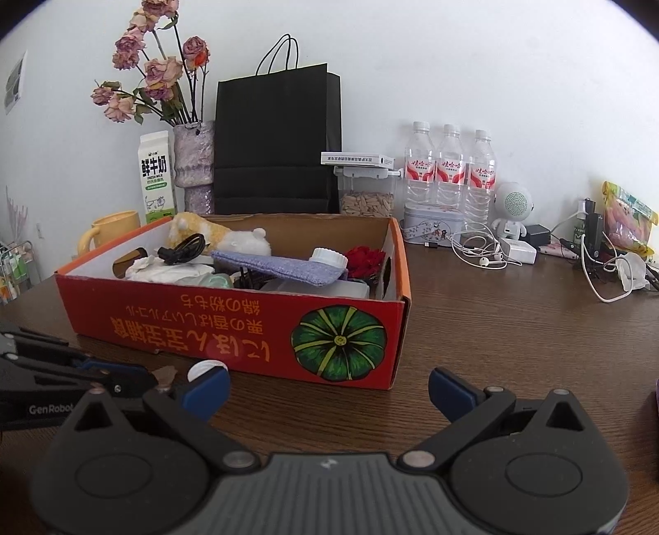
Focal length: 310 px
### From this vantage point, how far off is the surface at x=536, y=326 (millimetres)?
~274 millimetres

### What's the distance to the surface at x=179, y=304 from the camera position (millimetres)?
~192 millimetres

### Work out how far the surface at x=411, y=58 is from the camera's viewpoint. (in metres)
~0.469 metres

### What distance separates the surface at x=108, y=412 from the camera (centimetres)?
~6.1 centimetres

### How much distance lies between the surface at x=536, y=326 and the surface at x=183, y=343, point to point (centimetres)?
~33.8 centimetres

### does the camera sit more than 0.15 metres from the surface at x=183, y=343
yes

